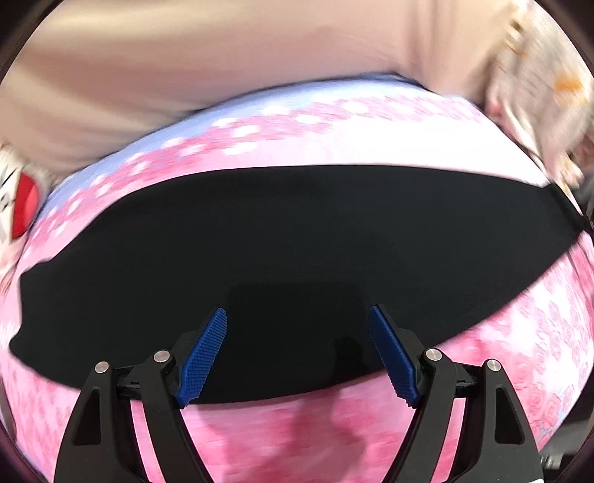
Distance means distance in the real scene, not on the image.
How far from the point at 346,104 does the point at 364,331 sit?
388 millimetres

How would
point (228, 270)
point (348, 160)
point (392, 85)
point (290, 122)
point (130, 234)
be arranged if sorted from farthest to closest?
point (392, 85)
point (290, 122)
point (348, 160)
point (130, 234)
point (228, 270)

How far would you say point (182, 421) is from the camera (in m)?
0.046

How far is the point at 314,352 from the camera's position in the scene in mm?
135

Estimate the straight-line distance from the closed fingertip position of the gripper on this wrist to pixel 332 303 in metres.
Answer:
0.033

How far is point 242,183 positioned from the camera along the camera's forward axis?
21.6cm

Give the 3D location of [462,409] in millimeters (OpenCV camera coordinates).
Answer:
(115, 112, 99)

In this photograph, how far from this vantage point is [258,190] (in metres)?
0.217

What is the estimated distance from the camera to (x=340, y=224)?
190 mm

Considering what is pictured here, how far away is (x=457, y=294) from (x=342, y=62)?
449 mm

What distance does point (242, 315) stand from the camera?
154 mm

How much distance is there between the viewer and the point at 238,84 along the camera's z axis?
343mm

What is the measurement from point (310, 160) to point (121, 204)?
0.790 ft

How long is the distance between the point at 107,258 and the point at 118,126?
34.8 centimetres

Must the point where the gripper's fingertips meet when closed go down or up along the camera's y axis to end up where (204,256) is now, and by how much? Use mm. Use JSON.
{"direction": "up", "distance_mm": 29}

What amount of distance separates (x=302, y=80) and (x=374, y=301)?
444 mm

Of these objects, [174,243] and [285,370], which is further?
[174,243]

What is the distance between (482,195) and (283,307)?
24.6 cm

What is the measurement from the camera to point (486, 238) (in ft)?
0.545

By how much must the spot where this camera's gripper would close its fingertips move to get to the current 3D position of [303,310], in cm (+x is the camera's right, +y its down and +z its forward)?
(0.3, 0.7, 2.2)

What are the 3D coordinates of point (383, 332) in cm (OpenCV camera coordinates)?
(3.8, 3.7, 9.3)

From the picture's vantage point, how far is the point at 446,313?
5.39 inches

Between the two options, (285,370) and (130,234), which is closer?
(285,370)

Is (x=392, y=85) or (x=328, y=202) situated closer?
(x=328, y=202)

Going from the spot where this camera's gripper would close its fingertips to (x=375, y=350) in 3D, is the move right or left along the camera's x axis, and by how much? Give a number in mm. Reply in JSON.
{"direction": "right", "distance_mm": 49}

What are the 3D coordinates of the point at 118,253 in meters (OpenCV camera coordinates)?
(-0.194, 0.005, 0.193)

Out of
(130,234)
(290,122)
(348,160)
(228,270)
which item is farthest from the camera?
(290,122)
